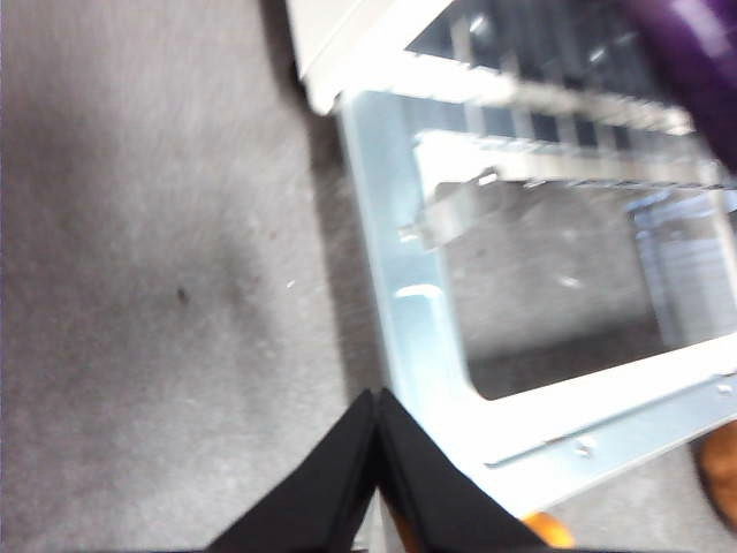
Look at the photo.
The table at (151, 230) — depth? Round it. ~19 cm
From the viewpoint of this shot, is the spot at (325, 402) under 14 cm away? Answer yes or no. no
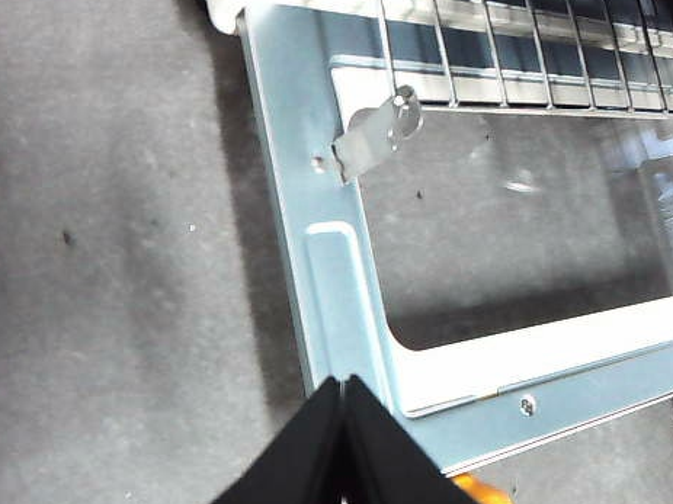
The counter at (44, 250) — depth? Round it. ~21 cm
From the viewpoint of this shot, is the spot at (265, 21) under 10 cm away? Answer yes or no. no
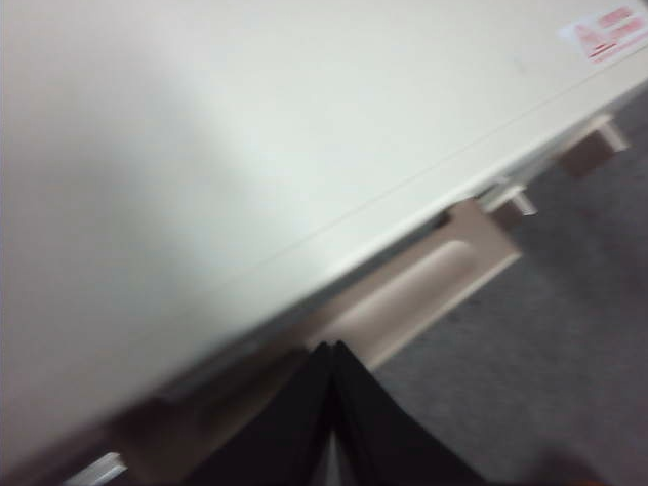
The spot at (398, 193) — depth? Round it. ~13 cm
From the viewpoint of this shot, is the tan handle at (428, 288) under 5.9 cm away? Answer yes or no. no
